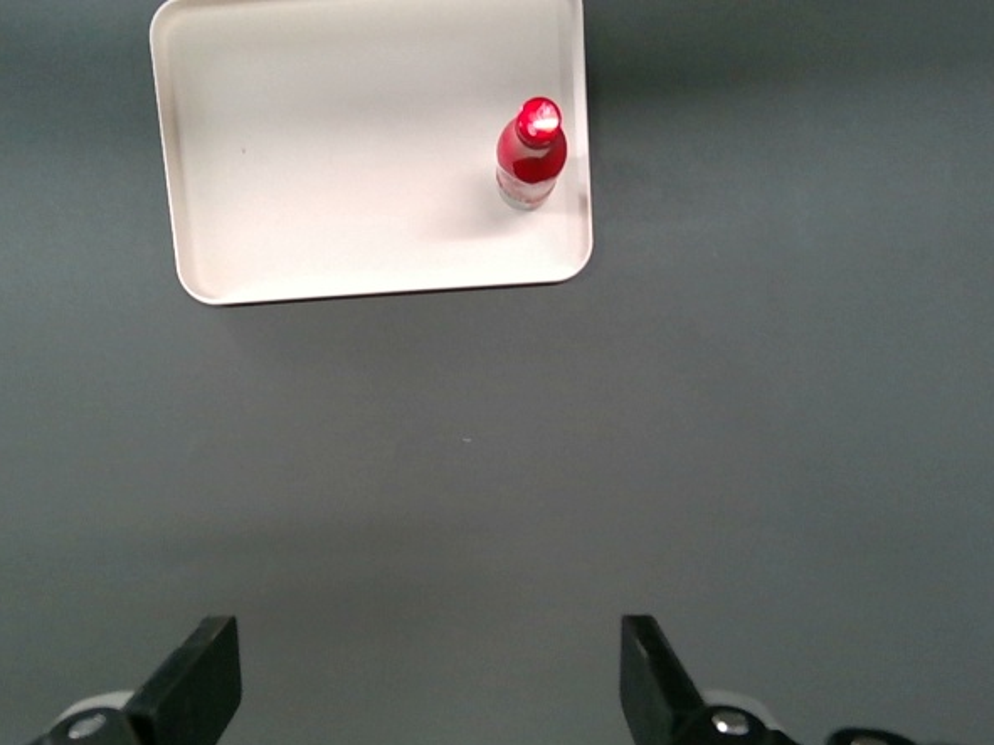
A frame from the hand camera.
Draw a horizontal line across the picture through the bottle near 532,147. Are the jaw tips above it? No
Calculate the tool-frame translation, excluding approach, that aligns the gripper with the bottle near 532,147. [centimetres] Right: 5.3 centimetres; up: 18.4 centimetres
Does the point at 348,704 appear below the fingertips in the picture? Yes
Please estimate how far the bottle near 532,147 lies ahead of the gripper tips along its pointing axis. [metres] 0.290 metres
